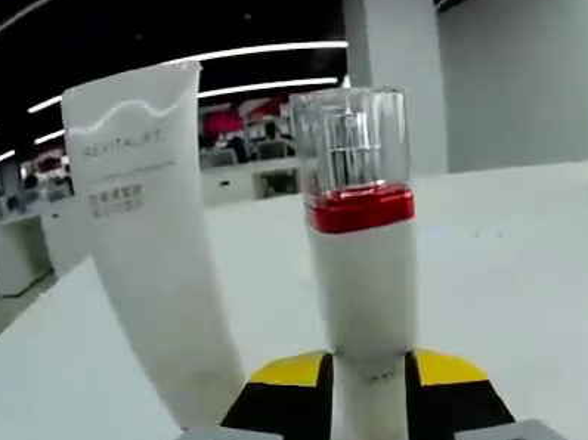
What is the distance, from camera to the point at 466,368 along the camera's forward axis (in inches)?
3.03

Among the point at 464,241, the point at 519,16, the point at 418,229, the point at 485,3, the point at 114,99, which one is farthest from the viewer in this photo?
the point at 485,3

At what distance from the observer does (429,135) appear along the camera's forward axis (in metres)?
2.57

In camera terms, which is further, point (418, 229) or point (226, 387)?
point (418, 229)

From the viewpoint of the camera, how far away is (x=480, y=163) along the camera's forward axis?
306.2 centimetres

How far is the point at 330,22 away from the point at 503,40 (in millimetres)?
2389

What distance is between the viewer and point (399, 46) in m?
2.37

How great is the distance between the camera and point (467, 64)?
9.489 ft

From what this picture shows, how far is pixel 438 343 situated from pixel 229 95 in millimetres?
5169

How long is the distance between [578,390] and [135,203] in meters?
0.25

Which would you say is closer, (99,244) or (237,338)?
(99,244)

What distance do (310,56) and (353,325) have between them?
17.763 feet

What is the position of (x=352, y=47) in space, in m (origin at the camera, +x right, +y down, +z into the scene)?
(0.507, -1.697, 2.722)

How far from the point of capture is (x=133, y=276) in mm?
107

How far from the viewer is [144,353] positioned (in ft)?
0.38

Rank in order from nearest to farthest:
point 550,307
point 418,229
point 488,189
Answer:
point 550,307 < point 418,229 < point 488,189

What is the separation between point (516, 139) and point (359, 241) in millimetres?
3261

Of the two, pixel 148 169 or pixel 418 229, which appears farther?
pixel 418 229

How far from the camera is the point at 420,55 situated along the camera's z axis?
7.893 feet

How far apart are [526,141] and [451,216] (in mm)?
2716

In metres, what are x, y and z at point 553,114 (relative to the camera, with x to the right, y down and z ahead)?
(2.172, -0.923, 1.888)

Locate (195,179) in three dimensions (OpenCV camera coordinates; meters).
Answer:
(-0.038, -0.015, 0.114)

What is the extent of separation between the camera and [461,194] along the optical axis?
0.66 meters
